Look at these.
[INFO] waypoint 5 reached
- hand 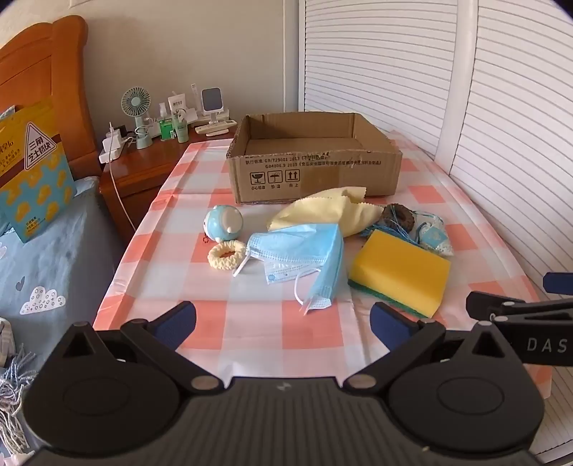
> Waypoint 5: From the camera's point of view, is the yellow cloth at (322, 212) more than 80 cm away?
no
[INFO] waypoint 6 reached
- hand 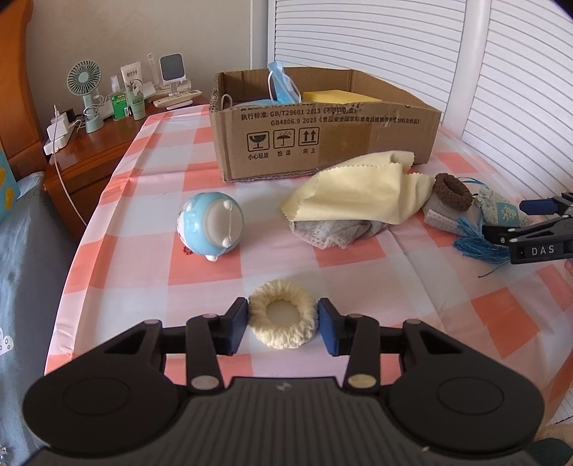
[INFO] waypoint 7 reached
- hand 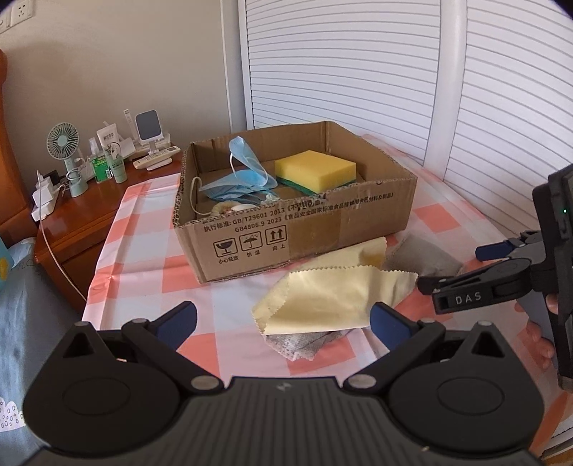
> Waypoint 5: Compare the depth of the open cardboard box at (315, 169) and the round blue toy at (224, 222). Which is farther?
the open cardboard box
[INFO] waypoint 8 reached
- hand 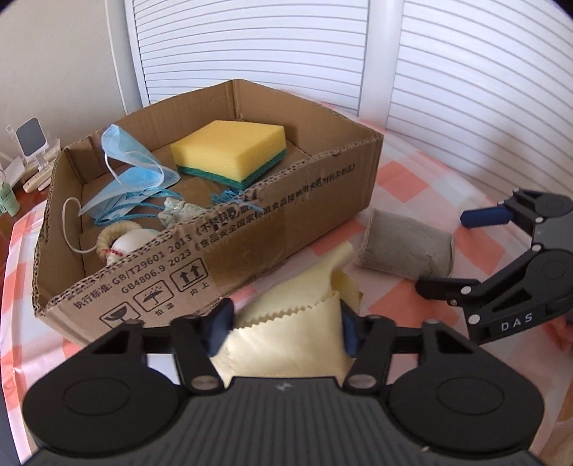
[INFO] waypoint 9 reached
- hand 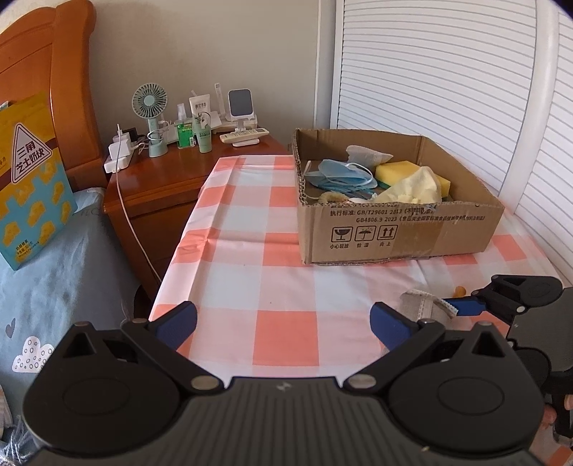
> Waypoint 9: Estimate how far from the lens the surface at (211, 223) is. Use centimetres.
32.9 cm
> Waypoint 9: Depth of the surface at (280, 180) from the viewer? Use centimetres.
42.2 cm
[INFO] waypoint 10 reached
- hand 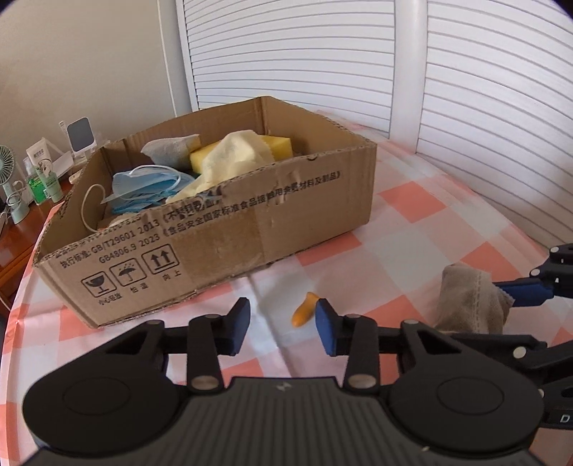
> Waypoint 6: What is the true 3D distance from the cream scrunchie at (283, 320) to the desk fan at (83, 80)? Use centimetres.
76.4 cm
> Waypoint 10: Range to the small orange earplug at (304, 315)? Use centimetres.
16.4 cm
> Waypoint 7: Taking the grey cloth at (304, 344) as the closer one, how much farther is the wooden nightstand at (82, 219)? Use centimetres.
28.1 cm
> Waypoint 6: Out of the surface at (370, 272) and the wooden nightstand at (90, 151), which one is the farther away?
the wooden nightstand at (90, 151)
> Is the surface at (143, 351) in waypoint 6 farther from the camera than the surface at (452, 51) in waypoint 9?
no
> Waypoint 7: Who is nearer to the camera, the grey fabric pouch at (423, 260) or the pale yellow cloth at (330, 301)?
the pale yellow cloth
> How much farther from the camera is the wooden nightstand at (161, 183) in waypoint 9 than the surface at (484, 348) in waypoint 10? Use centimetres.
44.5 cm
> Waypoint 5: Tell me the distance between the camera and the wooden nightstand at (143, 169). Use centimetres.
63.6 cm
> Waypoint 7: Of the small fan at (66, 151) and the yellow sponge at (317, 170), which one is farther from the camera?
the small fan
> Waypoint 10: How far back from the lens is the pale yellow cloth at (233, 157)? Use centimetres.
20.7 cm
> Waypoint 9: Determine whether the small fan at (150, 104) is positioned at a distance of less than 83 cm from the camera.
yes
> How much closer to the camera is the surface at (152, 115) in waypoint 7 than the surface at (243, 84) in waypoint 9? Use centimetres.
21.9 cm
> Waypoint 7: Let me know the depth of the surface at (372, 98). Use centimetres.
52.7 cm
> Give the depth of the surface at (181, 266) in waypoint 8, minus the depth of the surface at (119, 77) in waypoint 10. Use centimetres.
-48.4 cm
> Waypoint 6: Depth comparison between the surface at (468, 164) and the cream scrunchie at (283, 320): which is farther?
the surface at (468, 164)
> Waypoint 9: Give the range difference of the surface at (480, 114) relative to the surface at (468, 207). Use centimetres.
19.1 cm
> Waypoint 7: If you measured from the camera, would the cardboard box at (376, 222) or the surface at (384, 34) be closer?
the cardboard box at (376, 222)
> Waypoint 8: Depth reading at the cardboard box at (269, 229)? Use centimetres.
16.0 cm
